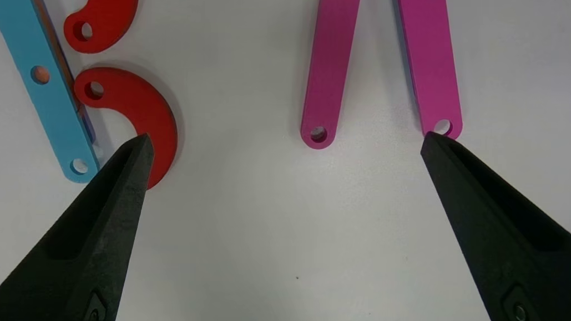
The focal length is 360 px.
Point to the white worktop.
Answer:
(267,239)

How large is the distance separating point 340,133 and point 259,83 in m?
0.052

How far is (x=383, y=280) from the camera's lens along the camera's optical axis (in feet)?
0.769

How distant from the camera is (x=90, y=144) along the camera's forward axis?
0.606 ft

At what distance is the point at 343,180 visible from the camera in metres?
0.208

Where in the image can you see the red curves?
(134,111)

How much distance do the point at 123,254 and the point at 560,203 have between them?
24.0cm

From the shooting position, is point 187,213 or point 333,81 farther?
point 187,213

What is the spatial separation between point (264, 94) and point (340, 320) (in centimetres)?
16.2

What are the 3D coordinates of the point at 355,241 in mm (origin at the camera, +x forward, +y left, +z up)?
(224, -43, -50)

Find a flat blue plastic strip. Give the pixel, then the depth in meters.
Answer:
(37, 70), 0.170 meters

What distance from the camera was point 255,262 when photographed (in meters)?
0.227

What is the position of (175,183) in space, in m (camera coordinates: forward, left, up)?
(0.205, 0.064, -0.014)

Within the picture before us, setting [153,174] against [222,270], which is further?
[222,270]

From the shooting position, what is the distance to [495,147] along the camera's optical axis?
0.205 metres

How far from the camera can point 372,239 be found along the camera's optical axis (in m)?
0.223

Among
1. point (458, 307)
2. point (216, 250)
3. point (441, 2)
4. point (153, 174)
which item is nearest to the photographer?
point (441, 2)

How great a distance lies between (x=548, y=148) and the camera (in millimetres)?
206

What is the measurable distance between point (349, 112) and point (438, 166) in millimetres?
84

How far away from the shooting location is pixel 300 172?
206 mm
